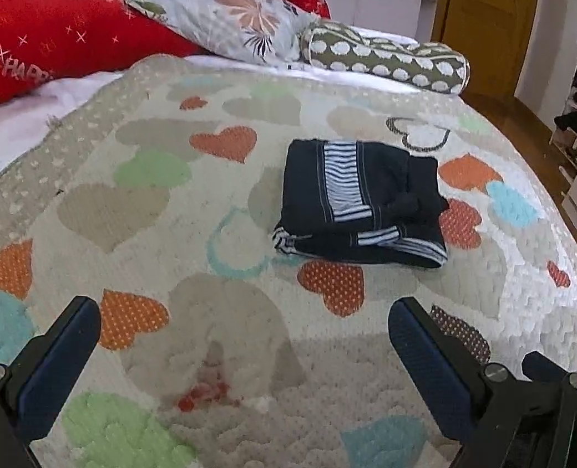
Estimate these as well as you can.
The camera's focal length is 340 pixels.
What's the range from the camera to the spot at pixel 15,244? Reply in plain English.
The spot at pixel 15,244 sits about 26.0 centimeters away.

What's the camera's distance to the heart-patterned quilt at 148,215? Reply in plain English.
I'd say 32.2 centimeters.

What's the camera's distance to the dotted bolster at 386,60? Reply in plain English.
It's roughly 69.2 centimeters from the lens.

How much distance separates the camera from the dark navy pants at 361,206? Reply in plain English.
Its depth is about 28.3 centimeters.

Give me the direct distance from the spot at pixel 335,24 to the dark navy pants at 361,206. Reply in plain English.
65.1 centimeters

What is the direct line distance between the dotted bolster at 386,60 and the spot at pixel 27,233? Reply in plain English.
76.5 centimeters or so.

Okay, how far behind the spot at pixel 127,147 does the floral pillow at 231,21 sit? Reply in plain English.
23.3 centimeters farther.

